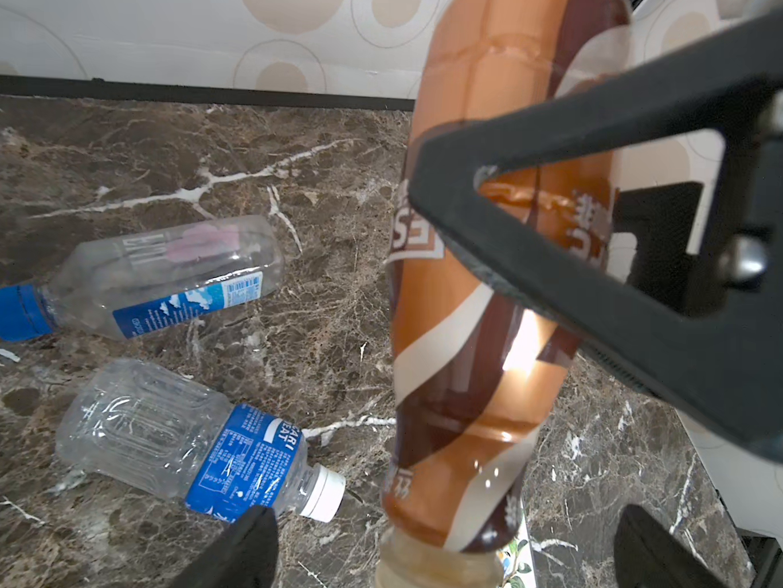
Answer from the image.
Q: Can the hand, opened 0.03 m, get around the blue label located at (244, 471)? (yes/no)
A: no
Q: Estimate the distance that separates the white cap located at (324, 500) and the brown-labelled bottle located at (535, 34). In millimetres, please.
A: about 267 mm
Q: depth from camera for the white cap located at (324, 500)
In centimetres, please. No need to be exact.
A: about 26 cm
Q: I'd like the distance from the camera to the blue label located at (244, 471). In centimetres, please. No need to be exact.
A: about 23 cm
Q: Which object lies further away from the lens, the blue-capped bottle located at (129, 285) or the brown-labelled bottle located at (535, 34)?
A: the blue-capped bottle
